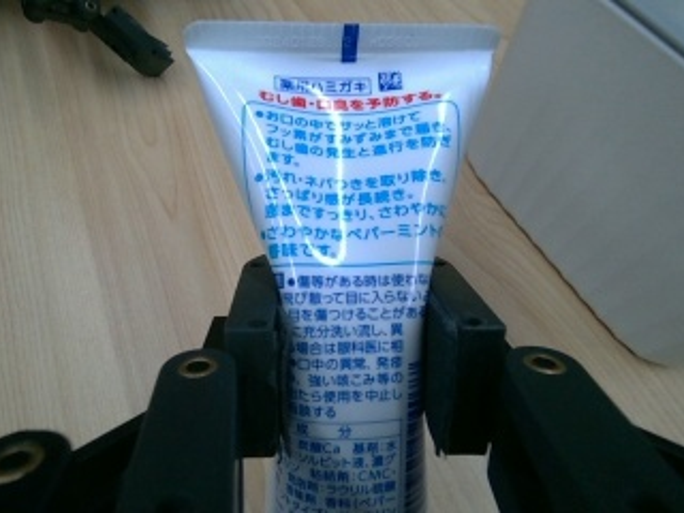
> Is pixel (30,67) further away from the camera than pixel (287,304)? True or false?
True.
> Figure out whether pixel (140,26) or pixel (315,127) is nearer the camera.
Pixel (315,127) and pixel (140,26) differ in depth, and the closer of them is pixel (315,127).
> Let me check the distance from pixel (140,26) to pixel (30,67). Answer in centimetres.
From pixel (140,26) to pixel (30,67) it is 8.5 centimeters.
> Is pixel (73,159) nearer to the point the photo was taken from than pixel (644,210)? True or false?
False.
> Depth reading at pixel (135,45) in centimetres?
The image puts pixel (135,45) at a depth of 24.6 centimeters.
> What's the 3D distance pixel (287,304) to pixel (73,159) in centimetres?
Measured in 3D, the distance from pixel (287,304) to pixel (73,159) is 22.0 centimeters.
